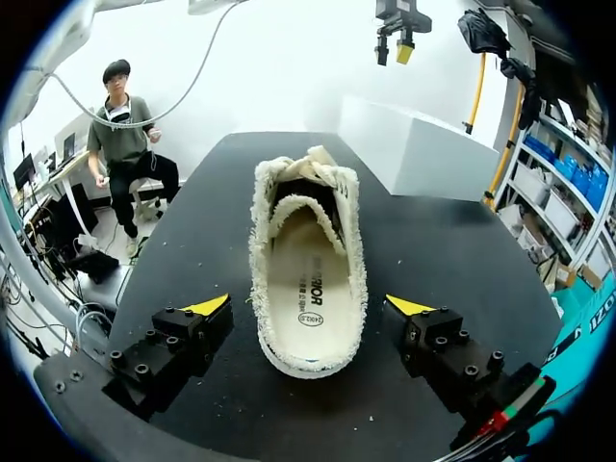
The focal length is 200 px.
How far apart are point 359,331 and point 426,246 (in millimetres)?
184

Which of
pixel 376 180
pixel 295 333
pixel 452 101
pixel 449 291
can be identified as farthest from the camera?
pixel 452 101

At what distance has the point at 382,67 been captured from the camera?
1.039 m

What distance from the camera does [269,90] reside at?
1143 mm

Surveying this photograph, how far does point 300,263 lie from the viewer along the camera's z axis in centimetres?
17.3

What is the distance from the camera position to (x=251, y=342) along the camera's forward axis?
14.0cm

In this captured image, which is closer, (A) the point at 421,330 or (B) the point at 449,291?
(A) the point at 421,330

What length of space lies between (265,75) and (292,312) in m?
1.462

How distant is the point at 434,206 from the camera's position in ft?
1.050

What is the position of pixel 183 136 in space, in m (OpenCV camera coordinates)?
(-0.990, -0.726, 1.247)

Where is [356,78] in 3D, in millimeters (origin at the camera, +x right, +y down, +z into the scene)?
(329, -1053, 1110)

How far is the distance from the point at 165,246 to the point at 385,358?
0.264 metres

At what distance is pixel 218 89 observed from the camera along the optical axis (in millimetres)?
1074

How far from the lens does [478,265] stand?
0.711ft

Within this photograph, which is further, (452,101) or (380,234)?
(452,101)

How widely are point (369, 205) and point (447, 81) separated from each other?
67.50 inches

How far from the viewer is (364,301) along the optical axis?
12.1 centimetres

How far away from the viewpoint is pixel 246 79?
1060 mm

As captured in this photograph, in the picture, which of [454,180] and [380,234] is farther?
[454,180]

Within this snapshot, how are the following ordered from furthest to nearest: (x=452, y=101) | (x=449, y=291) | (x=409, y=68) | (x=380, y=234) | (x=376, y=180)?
(x=452, y=101) > (x=409, y=68) > (x=376, y=180) > (x=380, y=234) > (x=449, y=291)

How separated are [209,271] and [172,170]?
1.374 meters

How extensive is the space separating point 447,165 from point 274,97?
1.283 m

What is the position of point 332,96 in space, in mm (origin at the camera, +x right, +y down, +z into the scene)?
(161, -929, 1207)
